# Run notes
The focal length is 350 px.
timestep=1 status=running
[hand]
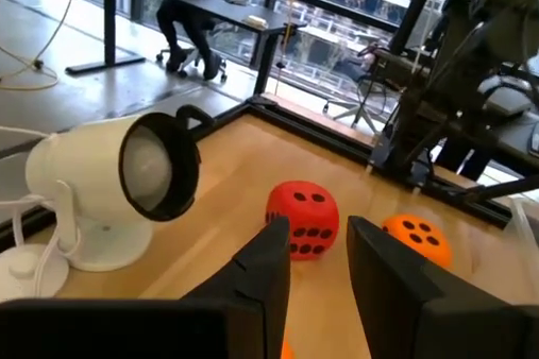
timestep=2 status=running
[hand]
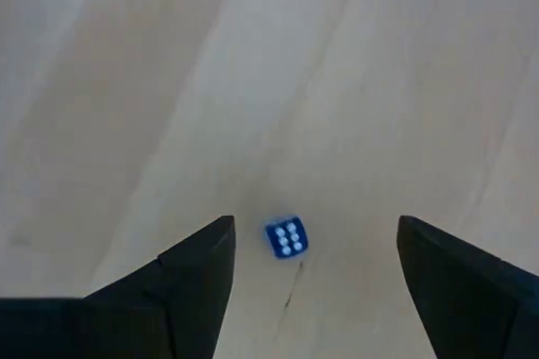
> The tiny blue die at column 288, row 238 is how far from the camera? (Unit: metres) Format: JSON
{"value_m": 0.147}
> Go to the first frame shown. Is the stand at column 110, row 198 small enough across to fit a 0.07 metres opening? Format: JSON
{"value": false}
